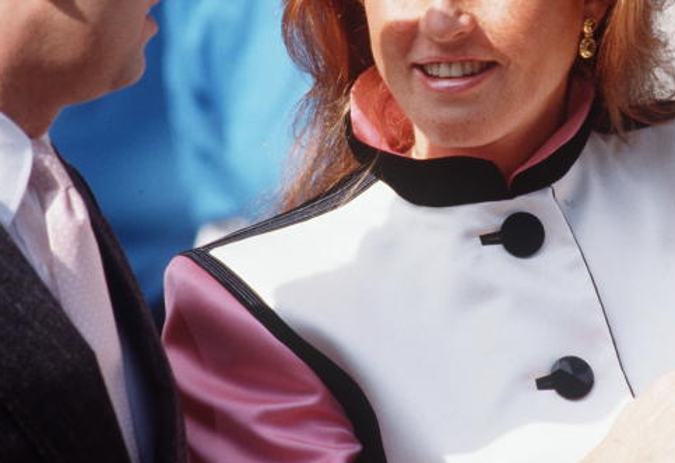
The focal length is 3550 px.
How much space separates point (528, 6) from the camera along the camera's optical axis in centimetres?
506

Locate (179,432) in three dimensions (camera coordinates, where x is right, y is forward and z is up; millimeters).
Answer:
(-196, 4409, -249)

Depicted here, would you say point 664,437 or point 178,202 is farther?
point 178,202

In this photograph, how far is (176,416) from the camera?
441 cm

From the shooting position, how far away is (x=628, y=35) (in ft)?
17.3

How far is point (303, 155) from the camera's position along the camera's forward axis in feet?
18.6

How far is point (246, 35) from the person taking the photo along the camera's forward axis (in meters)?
7.34

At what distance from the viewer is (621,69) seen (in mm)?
5386

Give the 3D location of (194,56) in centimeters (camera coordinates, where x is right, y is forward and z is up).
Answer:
(-30, 743, 37)

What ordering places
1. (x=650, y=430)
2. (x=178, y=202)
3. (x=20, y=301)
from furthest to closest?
(x=178, y=202) > (x=650, y=430) > (x=20, y=301)

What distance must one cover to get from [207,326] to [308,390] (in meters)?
0.19

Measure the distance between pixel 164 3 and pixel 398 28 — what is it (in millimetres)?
2795

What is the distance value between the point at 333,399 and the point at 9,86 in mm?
992

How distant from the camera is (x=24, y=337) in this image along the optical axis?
394cm

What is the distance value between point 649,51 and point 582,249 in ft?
1.29

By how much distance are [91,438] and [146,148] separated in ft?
11.1

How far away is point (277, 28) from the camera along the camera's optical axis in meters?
7.18

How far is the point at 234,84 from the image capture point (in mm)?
7278

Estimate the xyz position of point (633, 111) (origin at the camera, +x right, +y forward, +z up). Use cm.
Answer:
(46, 545, 18)

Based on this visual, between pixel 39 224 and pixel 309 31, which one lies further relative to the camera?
pixel 309 31

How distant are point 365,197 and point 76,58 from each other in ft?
3.66

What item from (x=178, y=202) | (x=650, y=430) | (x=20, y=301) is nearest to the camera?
(x=20, y=301)

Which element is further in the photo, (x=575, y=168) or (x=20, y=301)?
(x=575, y=168)
